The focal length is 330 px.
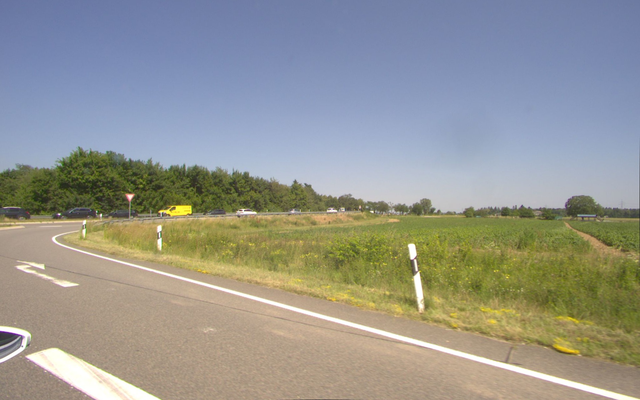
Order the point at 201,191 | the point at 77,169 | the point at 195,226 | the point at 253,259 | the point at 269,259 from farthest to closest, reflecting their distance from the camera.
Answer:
1. the point at 201,191
2. the point at 77,169
3. the point at 195,226
4. the point at 269,259
5. the point at 253,259

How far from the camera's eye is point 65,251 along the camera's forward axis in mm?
12055

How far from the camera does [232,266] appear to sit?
9.15 meters

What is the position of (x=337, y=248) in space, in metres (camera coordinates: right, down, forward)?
(0.58, 1.36, 10.87)

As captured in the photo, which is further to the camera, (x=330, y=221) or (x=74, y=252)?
(x=330, y=221)

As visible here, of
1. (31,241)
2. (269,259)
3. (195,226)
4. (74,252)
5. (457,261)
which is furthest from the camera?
(195,226)

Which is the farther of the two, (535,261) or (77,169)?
(77,169)

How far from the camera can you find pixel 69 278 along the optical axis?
704 centimetres

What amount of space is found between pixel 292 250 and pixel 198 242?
5.92 metres

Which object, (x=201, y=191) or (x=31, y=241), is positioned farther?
(x=201, y=191)

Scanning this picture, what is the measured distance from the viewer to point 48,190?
47.6 meters

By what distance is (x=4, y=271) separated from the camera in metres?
7.83

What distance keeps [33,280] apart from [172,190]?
56.8 meters

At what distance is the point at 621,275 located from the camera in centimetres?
709

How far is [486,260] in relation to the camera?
8.58 m

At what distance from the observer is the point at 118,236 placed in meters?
18.2

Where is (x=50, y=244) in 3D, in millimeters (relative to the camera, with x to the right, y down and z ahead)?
(-11967, 1647, 14520)

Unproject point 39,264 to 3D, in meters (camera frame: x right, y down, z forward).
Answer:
(-7.62, 1.52, 8.88)

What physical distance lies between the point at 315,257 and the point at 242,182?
2642 inches

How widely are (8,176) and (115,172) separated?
3361 centimetres

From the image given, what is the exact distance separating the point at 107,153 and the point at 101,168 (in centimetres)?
387

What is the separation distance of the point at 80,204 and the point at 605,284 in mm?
57750

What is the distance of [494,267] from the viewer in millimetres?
8748
